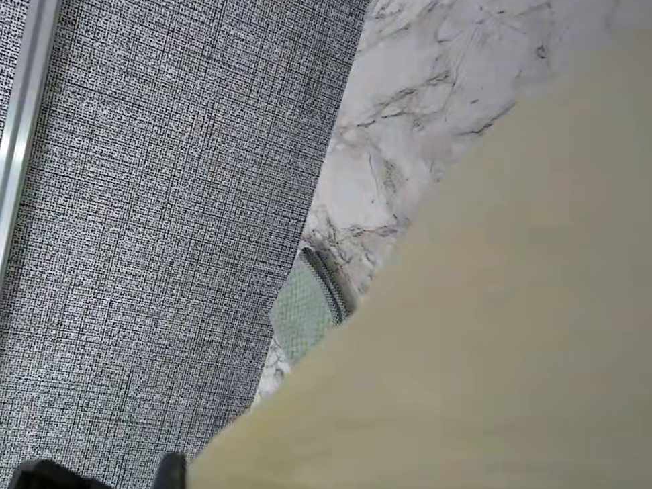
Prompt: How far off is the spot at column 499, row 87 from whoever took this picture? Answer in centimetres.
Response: 45.1 centimetres

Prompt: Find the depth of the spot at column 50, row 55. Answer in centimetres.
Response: 46.8 centimetres

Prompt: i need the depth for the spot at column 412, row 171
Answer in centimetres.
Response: 50.9 centimetres

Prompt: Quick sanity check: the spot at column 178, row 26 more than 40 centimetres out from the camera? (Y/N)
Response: Y

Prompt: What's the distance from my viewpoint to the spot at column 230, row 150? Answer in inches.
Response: 24.1 inches

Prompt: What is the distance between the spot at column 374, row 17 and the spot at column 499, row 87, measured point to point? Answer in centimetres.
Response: 22.9 centimetres

